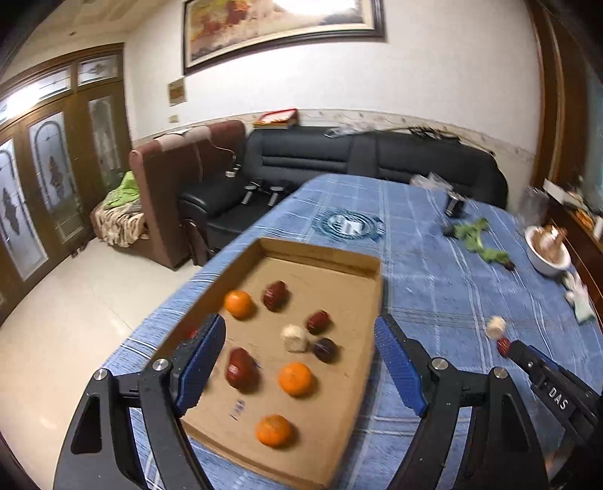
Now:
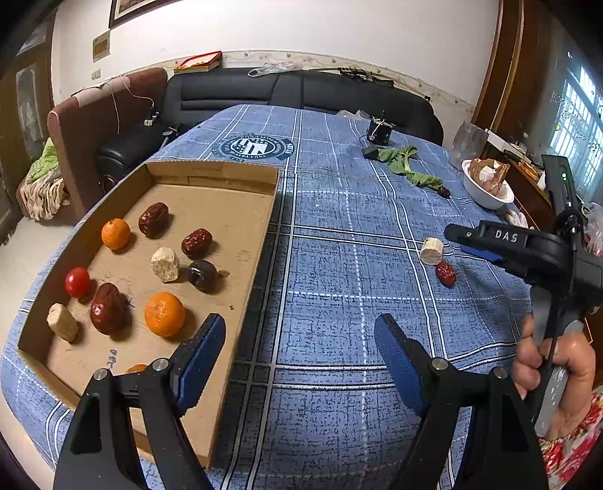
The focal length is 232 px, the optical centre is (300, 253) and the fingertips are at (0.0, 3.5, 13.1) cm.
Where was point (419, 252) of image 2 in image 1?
[486, 330]
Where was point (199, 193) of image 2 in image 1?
[309, 272]
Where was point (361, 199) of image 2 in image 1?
[443, 283]
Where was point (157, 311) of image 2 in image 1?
[291, 376]
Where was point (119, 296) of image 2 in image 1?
[250, 359]
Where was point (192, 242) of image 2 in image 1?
[315, 322]
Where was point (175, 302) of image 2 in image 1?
[305, 370]
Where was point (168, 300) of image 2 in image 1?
[301, 368]
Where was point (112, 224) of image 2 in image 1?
[238, 295]
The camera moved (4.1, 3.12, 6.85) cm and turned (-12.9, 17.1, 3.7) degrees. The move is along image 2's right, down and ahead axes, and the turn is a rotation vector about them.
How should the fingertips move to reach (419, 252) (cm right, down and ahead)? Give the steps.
Same point in image 1: (486, 330)
Lens distortion: too large to triangulate
Depth by eye ≈ 25.0 cm
Right of the camera ≈ 14.2 cm
Down from the camera ≈ -0.1 cm
Offset = (right, down, depth) - fingertips = (14.2, -0.1, 25.0) - (0.0, 3.5, 13.1) = (14.2, -3.6, 11.9) cm
Between the fingers? no
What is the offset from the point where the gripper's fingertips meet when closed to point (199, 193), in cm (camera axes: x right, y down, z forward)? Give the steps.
Same point in image 1: (309, 272)
Lens distortion: too large to triangulate
Depth by eye ≈ 27.8 cm
Right of the camera ≈ -13.3 cm
Down from the camera ≈ -7.9 cm
Offset = (right, down, depth) - fingertips = (-13.3, -7.9, 27.8) - (0.0, 3.5, 13.1) = (-13.3, -11.4, 14.7) cm
Between the fingers? no
